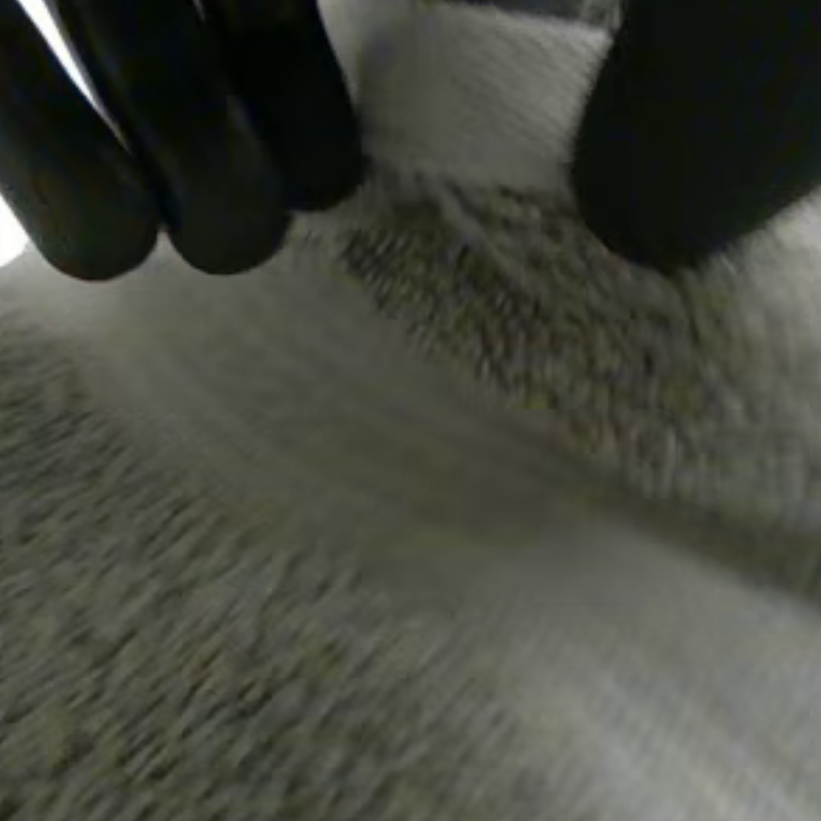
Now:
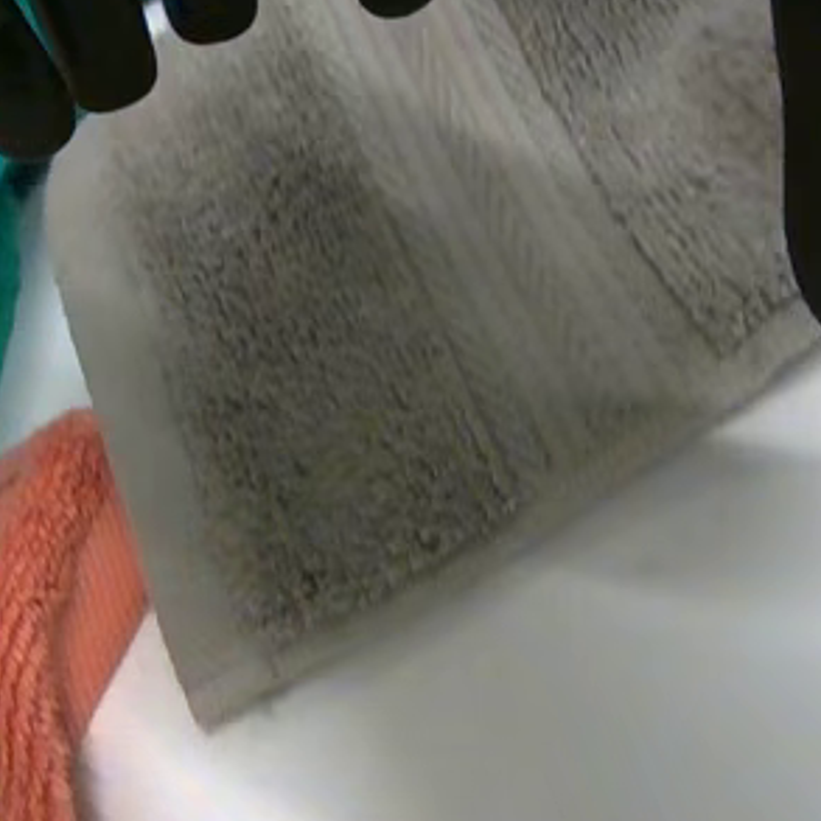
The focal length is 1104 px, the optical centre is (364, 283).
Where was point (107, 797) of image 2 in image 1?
out of view
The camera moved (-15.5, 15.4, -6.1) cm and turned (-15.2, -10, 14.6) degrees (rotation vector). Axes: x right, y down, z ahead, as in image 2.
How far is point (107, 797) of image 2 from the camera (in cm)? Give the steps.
Match in image 1: out of view, so can't triangulate
Depth ≈ 17.7 cm
